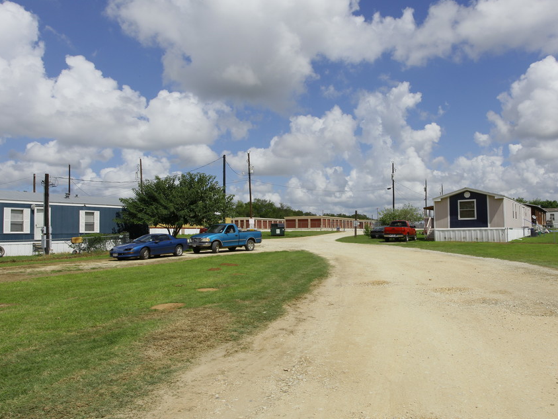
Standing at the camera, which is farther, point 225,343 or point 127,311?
point 127,311

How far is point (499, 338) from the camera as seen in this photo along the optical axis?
6.18m

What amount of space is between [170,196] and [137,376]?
26.4 m

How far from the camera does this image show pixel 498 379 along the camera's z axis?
4597 mm

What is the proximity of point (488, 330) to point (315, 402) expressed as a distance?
3.92 metres

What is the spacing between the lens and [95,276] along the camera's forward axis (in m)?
14.3

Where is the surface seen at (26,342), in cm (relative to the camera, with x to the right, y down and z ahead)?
(-363, 192, 622)

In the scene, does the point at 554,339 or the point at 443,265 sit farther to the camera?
the point at 443,265

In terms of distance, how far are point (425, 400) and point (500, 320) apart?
13.1ft

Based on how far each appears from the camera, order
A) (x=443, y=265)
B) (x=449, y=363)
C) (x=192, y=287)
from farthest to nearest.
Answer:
(x=443, y=265) > (x=192, y=287) > (x=449, y=363)

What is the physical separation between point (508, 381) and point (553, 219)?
8719 cm

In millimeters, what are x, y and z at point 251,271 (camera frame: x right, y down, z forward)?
(-952, 2188, 14746)

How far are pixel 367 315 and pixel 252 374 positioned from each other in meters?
3.58

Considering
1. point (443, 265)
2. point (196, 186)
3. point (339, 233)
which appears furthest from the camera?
point (339, 233)

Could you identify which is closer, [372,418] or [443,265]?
[372,418]

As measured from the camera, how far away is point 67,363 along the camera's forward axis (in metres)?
5.38

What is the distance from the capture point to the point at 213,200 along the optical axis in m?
32.3

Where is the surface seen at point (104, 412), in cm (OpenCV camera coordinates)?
(-165, 193, 407)

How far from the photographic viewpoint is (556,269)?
14.1 metres

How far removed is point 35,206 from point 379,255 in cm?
2254

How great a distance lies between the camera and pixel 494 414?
3.78m

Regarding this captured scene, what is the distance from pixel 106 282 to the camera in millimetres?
12659

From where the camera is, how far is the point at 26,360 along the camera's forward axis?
5479 millimetres
